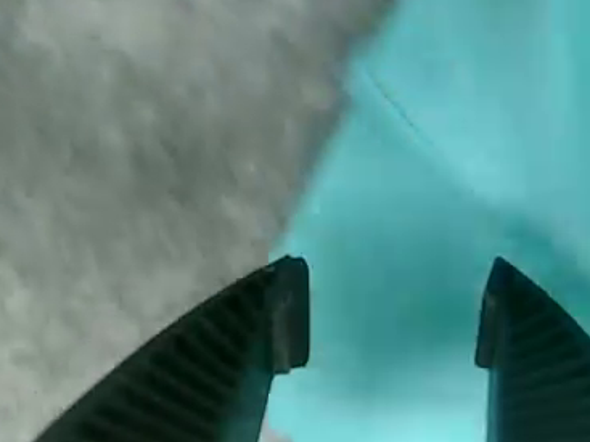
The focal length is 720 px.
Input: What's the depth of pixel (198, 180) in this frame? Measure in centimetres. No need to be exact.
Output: about 14 centimetres
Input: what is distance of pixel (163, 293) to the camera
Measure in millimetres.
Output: about 149 millimetres
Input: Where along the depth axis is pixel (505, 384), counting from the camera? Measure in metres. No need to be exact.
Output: about 0.10 metres
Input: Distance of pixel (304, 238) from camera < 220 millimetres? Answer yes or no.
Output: yes
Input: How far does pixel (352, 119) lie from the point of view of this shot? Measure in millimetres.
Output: about 129 millimetres
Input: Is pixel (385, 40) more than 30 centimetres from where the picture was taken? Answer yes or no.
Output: no
